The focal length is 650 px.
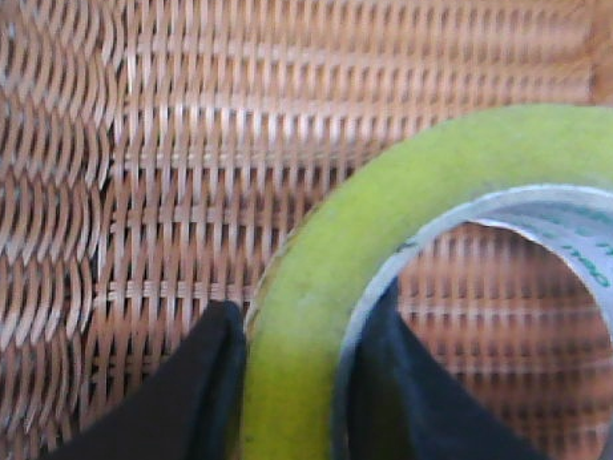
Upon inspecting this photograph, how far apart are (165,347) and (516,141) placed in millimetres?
132

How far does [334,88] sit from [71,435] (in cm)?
14.0

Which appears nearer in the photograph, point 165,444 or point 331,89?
point 165,444

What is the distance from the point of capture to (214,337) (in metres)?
0.10

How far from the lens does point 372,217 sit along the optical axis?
0.366ft

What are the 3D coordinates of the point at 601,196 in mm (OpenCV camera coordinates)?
(51, -6, 114)

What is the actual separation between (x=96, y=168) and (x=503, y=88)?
14.4 centimetres

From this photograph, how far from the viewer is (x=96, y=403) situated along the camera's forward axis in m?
0.20

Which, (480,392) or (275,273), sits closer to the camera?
(275,273)

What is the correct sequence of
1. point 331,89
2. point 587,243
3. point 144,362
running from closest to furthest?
point 587,243, point 144,362, point 331,89

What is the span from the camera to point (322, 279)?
0.11 m

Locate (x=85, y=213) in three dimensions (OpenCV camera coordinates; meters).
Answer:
(-0.069, -0.005, 0.205)

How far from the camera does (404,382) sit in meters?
0.09

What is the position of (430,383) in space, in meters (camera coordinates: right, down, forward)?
(0.017, 0.021, 0.092)

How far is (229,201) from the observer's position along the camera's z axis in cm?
21.7

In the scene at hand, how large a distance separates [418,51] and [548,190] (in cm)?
13.6

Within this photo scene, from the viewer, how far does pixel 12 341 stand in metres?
0.18

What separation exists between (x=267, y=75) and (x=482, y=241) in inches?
3.70

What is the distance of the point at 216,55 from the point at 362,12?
0.06m

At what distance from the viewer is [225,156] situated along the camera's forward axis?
220 mm

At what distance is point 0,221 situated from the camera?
0.17m

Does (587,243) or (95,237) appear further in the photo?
(95,237)

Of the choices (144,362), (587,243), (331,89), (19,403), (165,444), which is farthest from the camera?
(331,89)
